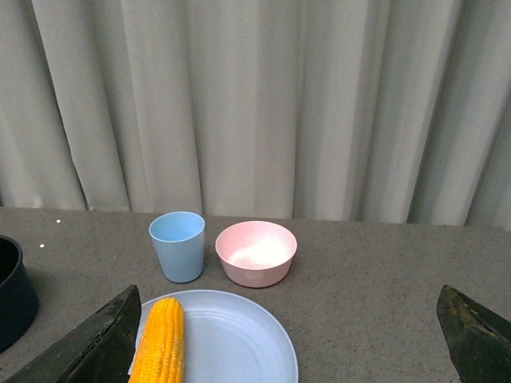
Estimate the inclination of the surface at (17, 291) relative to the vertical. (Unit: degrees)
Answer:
4 deg
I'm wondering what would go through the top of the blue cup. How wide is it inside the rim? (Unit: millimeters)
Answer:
72 millimetres
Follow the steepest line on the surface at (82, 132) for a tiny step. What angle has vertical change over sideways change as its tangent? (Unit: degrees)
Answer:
84 deg
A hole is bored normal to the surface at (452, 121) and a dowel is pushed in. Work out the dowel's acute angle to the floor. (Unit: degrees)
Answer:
0 deg
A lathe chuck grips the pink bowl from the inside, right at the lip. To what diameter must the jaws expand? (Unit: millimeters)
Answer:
112 millimetres
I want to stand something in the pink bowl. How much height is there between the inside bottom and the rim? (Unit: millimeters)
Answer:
44 millimetres
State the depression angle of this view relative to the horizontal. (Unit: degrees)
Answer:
27 deg
